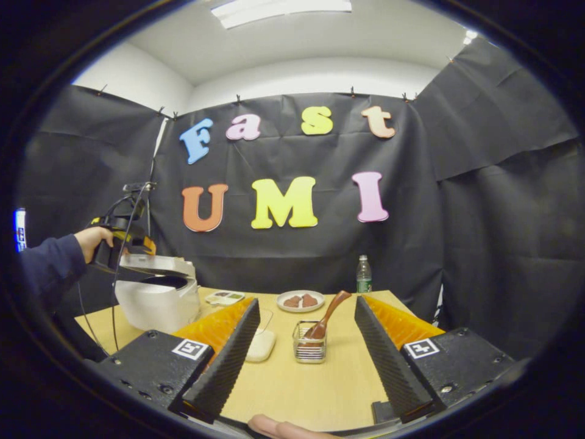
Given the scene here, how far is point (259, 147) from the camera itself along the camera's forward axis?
105.2 centimetres

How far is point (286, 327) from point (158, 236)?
2.963 ft

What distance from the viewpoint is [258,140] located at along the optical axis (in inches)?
41.67

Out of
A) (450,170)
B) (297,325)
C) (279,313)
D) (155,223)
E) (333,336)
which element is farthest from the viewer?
(155,223)

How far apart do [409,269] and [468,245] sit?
14.09 inches

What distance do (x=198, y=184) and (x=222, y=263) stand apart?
1.739 ft

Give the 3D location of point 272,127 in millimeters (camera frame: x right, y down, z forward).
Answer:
(-129, -633, 1061)

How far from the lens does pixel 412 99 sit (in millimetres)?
957

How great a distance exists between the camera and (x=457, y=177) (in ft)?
2.230

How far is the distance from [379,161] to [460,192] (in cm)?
48.1

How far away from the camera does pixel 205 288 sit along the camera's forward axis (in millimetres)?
915

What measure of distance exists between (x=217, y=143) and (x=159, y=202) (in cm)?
53.3

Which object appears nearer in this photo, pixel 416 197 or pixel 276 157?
pixel 416 197

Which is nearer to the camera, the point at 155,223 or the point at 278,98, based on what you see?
the point at 155,223

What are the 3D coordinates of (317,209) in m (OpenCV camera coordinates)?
(0.124, -0.058, 0.976)

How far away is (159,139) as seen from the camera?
3.174 ft

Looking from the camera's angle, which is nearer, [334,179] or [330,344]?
[330,344]

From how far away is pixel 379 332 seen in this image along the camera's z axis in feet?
0.272

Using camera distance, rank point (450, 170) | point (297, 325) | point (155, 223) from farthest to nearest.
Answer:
point (155, 223)
point (450, 170)
point (297, 325)

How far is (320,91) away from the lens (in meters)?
1.084

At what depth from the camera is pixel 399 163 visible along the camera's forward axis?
900mm

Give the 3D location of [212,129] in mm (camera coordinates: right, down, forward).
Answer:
(-526, -659, 1059)

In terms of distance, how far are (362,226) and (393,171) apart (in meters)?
0.376
